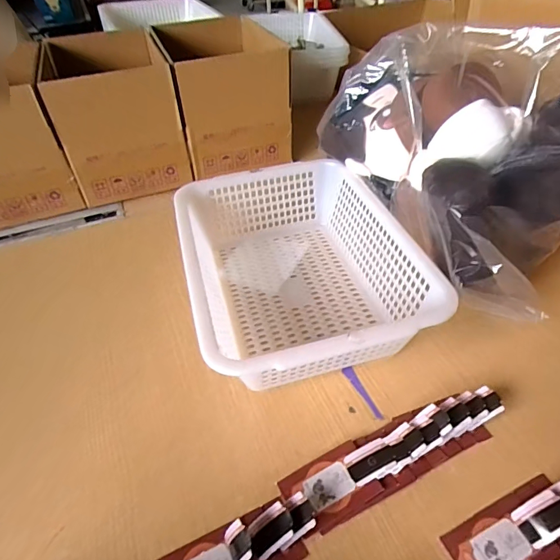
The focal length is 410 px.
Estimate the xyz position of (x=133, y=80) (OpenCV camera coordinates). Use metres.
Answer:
(-0.275, -0.376, 0.771)

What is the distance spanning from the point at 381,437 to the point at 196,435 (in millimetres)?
191

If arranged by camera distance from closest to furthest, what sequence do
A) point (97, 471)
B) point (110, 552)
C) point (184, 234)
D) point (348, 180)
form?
point (110, 552), point (97, 471), point (184, 234), point (348, 180)

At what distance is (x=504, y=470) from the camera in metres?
0.393

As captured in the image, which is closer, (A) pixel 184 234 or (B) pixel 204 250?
(A) pixel 184 234

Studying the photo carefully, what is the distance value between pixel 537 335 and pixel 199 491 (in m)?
0.428

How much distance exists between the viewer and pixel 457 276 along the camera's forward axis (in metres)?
0.450

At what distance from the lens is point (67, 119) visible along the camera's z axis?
0.665 m

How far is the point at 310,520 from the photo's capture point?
34.5cm

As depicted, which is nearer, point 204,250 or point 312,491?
point 312,491

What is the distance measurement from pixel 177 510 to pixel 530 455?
1.127ft

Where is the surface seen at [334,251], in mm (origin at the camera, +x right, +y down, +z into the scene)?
(84, -44, 633)

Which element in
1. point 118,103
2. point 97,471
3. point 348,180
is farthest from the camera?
point 118,103

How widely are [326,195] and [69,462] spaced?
19.35 inches

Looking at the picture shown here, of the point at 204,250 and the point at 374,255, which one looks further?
the point at 204,250

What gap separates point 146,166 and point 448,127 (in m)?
0.511

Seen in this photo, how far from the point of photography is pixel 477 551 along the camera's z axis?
1.128ft

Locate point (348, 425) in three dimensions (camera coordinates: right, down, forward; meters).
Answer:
(0.072, 0.154, 0.433)

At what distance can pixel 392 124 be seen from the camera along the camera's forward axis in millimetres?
579

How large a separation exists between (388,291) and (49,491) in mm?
431

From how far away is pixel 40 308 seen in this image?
0.907 meters

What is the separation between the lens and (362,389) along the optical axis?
1.523ft

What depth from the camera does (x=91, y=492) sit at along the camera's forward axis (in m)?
0.399
